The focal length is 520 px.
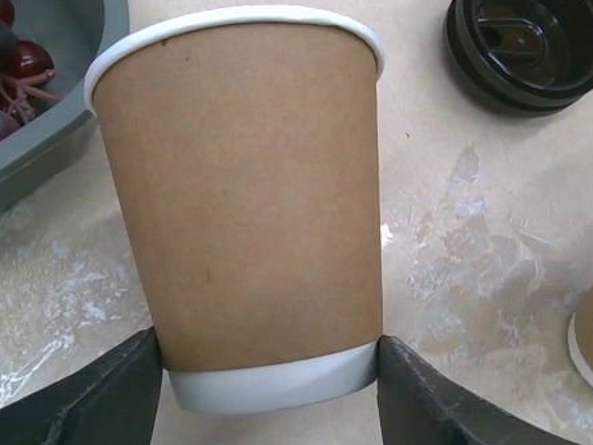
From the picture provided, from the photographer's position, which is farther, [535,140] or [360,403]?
[535,140]

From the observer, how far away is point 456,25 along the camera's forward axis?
27.7 cm

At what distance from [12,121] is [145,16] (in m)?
0.104

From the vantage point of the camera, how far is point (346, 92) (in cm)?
12.8

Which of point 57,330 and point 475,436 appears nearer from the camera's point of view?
point 475,436

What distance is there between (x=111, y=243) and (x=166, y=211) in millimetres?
120

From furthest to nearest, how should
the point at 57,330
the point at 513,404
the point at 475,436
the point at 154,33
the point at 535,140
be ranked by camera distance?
the point at 535,140 → the point at 513,404 → the point at 57,330 → the point at 154,33 → the point at 475,436

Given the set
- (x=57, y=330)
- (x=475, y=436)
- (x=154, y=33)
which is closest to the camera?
(x=475, y=436)

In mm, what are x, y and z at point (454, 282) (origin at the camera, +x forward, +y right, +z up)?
(259, 79, -30)

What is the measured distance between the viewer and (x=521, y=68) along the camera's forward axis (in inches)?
11.39

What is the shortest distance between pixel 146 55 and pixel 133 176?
0.028m

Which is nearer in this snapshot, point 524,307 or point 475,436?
point 475,436

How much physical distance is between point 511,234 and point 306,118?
0.193 m

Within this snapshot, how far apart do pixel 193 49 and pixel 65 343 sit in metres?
0.150

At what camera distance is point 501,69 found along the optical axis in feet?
0.868

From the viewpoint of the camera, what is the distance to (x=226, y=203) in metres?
0.118

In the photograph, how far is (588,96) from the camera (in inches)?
12.54

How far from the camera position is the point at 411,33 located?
11.99 inches

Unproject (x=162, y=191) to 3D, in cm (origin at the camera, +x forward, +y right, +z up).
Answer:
(12.1, -3.1, 0.7)

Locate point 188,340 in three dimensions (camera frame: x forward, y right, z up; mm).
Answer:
(124, -26, -29)

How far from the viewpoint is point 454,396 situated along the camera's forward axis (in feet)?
0.313

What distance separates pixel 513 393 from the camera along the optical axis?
246 millimetres
